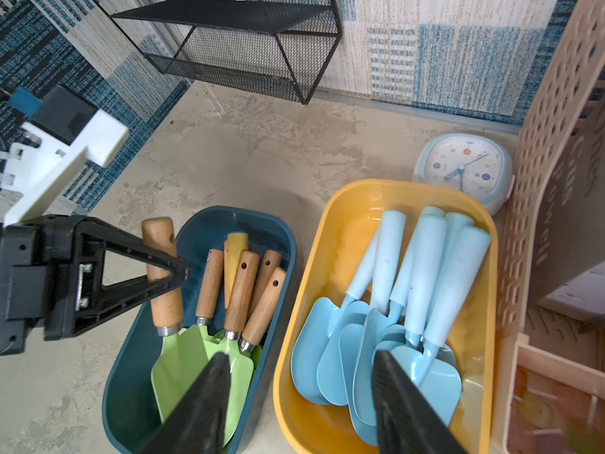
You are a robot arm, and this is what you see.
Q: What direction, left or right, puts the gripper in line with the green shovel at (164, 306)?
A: left
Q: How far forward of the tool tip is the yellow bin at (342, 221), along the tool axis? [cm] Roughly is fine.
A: 25
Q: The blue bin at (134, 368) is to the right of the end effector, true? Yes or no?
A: no
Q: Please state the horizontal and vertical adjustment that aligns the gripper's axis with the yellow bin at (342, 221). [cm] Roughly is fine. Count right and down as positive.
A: [+5, +8]
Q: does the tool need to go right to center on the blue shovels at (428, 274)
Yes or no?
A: yes
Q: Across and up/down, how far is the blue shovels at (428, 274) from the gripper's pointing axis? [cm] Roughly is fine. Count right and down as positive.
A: [+12, +8]
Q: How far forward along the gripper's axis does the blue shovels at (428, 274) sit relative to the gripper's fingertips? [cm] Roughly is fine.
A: 15
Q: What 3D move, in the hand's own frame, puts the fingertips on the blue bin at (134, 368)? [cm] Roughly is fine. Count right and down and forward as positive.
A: [-19, +21, +15]
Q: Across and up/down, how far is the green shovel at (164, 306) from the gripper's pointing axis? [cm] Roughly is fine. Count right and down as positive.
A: [-12, +10]
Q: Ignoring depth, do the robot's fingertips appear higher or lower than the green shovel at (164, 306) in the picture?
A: lower
